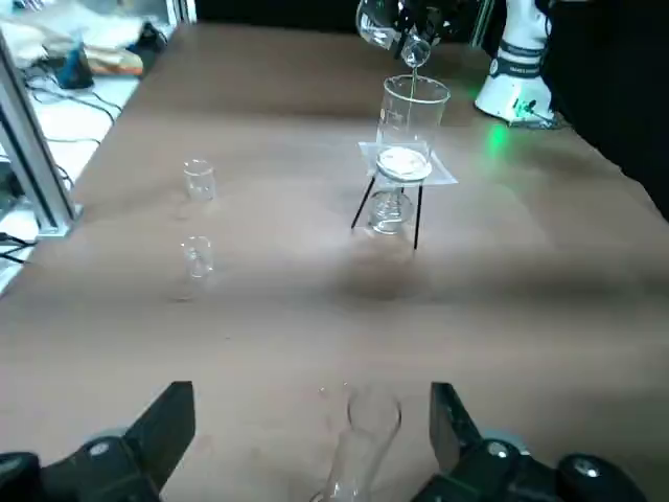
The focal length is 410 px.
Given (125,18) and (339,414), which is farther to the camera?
(125,18)

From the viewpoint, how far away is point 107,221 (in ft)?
2.18

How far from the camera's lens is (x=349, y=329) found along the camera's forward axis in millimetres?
553

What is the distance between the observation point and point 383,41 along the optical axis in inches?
22.32

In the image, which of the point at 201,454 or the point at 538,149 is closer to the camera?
the point at 201,454

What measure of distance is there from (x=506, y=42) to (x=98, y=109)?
1.02 metres

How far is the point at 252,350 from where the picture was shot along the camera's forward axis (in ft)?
1.69

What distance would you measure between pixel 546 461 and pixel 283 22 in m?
1.62

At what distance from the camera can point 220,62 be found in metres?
1.23

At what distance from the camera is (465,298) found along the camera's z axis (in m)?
0.62

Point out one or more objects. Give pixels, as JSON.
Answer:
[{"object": "wide beaker", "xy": [413, 110]}]

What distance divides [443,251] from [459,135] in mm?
464

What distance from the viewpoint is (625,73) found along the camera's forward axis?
965mm

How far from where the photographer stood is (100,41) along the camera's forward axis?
1.06 meters

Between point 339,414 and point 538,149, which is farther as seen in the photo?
point 538,149

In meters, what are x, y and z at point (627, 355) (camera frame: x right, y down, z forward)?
(0.411, 0.139, 0.566)

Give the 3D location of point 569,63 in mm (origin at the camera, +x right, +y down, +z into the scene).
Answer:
(663, -551, 1144)

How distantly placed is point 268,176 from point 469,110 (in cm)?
66.9
